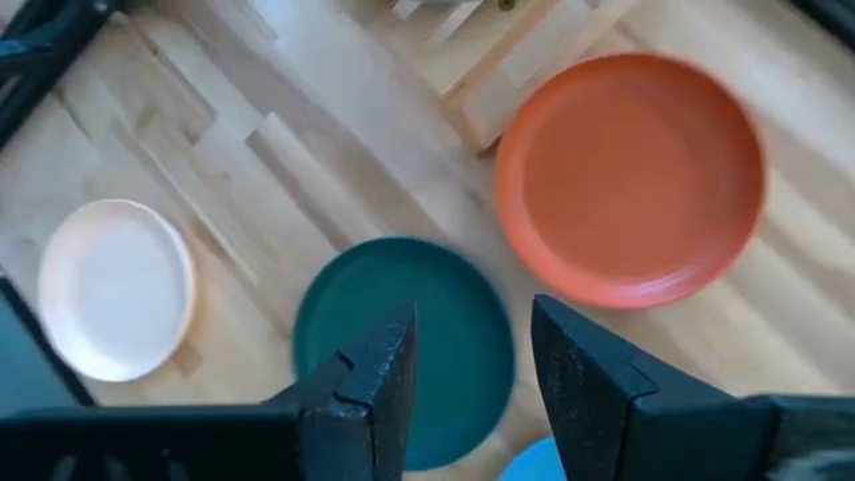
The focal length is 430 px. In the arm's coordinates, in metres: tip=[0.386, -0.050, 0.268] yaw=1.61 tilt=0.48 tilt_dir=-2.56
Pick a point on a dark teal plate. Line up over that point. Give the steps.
Dark teal plate: at (396, 269)
Going straight down, the gripper lands at: (529, 276)
Error right in the image: about -0.116 m
Error up in the image: about 0.007 m
Image right, in the arm's axes = (cos(yaw), sin(yaw)) = (cos(1.61), sin(1.61)) = (-0.039, 0.999)
Image up, in the arm's axes = (-sin(yaw), cos(yaw)) = (-0.999, -0.039)
Move = error right * image right + error up * image up = -0.116 * (-0.039, 0.999) + 0.007 * (-0.999, -0.039) = (-0.002, -0.116) m
Target = tip + move = (0.386, -0.050) + (-0.002, -0.116) = (0.384, -0.166) m
Length of the move = sqrt((-0.002)^2 + (-0.116)^2) = 0.116 m
Lined up to begin with (within 0.02 m)? 0.116 >= 0.02, so no
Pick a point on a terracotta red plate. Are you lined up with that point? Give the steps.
Terracotta red plate: at (631, 182)
Going straight down, the gripper lands at: (529, 276)
Error right in the image: about 0.081 m
Error up in the image: about 0.078 m
Image right, in the arm's axes = (cos(yaw), sin(yaw)) = (cos(1.61), sin(1.61)) = (-0.039, 0.999)
Image up, in the arm's axes = (-sin(yaw), cos(yaw)) = (-0.999, -0.039)
Move = error right * image right + error up * image up = 0.081 * (-0.039, 0.999) + 0.078 * (-0.999, -0.039) = (-0.081, 0.078) m
Target = tip + move = (0.386, -0.050) + (-0.081, 0.078) = (0.305, 0.028) m
Length of the move = sqrt((-0.081)^2 + 0.078^2) = 0.112 m
Lined up (within 0.02 m)? 0.112 >= 0.02, so no
